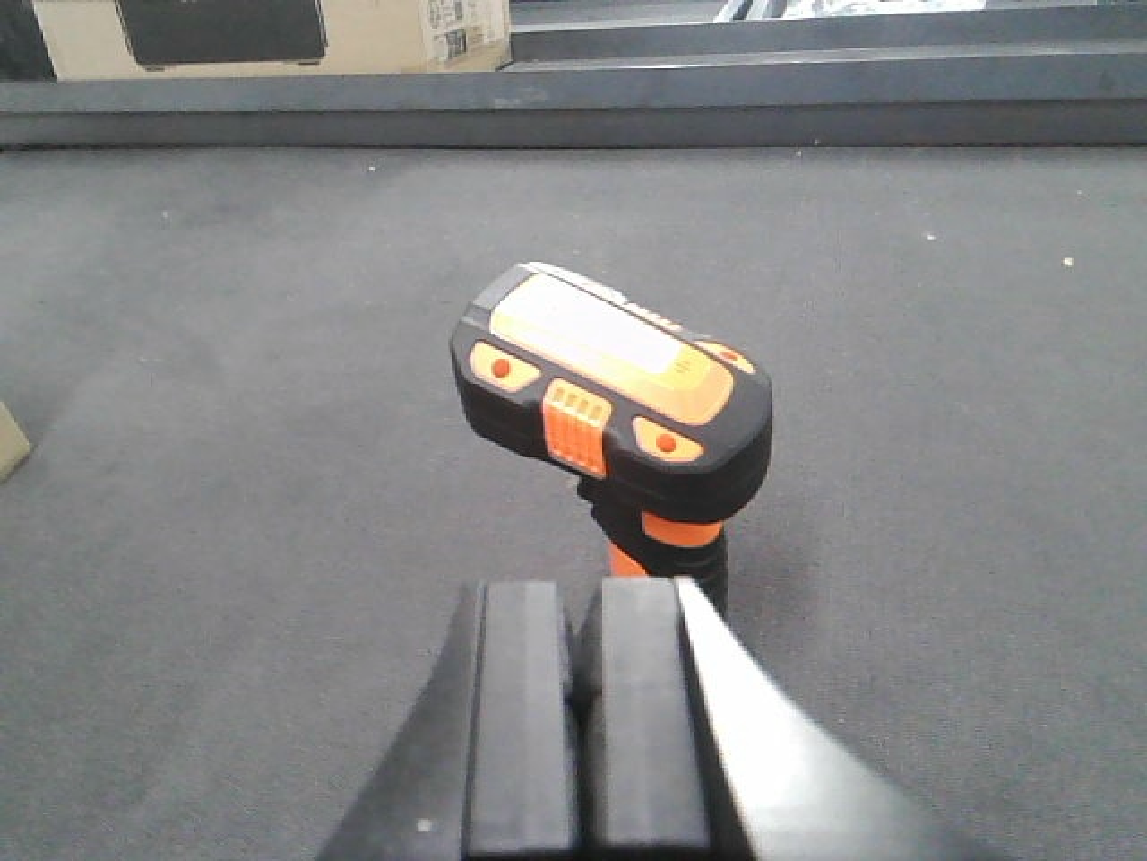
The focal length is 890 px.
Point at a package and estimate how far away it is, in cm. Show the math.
Pixel: (97, 40)
Edges: (45, 40), (508, 40)
Apparent size = 508 - 45 = 463 px
Physical size ≈ 52.2 cm
Depth = focal length * physical size / apparent size = 890 * 52.2 / 463 = 100.3 cm
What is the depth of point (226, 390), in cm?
60.8
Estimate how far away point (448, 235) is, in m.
0.77
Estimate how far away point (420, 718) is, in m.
0.09
